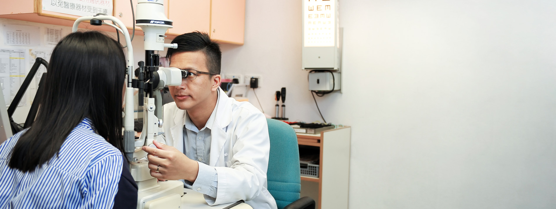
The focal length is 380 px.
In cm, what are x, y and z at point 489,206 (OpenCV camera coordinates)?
(135, 65, 245)

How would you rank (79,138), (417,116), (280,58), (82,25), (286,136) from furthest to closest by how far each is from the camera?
1. (280,58)
2. (417,116)
3. (82,25)
4. (286,136)
5. (79,138)

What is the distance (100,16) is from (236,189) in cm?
60

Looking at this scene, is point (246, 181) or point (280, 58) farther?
point (280, 58)

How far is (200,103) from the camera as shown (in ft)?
4.66

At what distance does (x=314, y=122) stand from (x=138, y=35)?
56.6 inches

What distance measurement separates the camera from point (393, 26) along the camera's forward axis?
2639 millimetres

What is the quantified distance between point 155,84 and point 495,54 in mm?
2183

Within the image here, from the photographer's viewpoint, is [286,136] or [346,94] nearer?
[286,136]

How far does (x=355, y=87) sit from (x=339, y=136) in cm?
41

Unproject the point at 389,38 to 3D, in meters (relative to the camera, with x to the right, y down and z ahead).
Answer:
(0.77, -0.46, 2.65)

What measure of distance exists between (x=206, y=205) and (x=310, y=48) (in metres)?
1.74

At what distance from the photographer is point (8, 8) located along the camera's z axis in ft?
6.20

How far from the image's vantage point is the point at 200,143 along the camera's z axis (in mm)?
1450

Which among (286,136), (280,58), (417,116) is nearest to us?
(286,136)

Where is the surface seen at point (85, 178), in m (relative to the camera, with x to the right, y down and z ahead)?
(-0.39, 0.15, 0.78)

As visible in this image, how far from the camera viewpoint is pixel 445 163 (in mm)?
2543

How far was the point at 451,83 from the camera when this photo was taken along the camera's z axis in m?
2.50

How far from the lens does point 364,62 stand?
2.73 m

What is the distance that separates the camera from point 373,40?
2.70 metres

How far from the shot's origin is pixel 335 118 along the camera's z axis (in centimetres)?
287

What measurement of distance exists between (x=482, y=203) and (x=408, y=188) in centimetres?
45

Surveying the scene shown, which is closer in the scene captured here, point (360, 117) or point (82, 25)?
point (82, 25)
